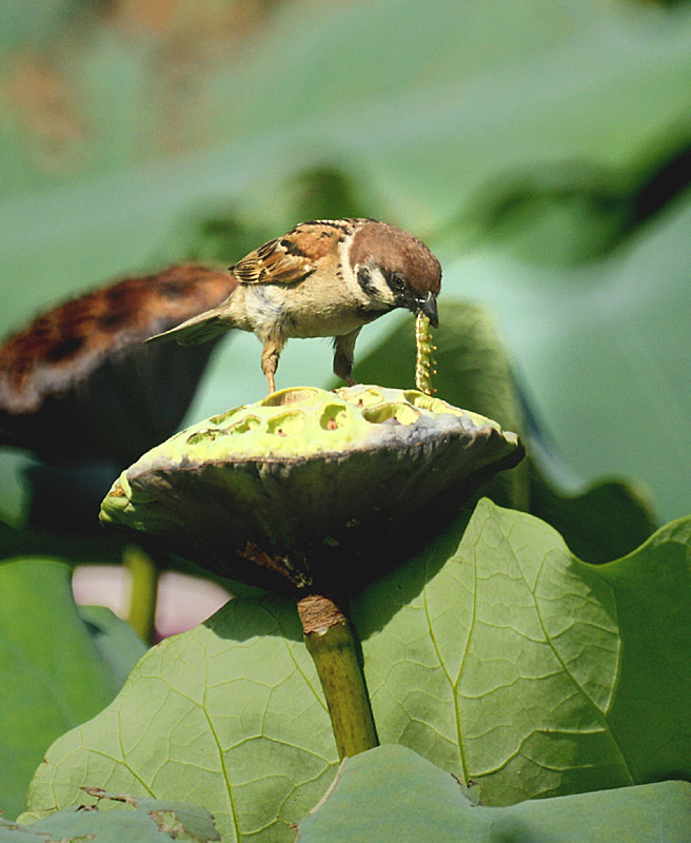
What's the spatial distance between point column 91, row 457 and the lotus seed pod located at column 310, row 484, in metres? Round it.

0.22 meters

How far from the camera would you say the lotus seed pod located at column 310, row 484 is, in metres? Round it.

0.46 meters

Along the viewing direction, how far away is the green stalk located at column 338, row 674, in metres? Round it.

0.48 meters

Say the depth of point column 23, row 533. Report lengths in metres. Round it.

0.66 meters

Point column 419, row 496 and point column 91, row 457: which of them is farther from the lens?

Point column 91, row 457

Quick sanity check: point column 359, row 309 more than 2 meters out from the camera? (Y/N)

N

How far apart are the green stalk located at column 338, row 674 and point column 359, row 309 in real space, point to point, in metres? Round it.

0.27 meters

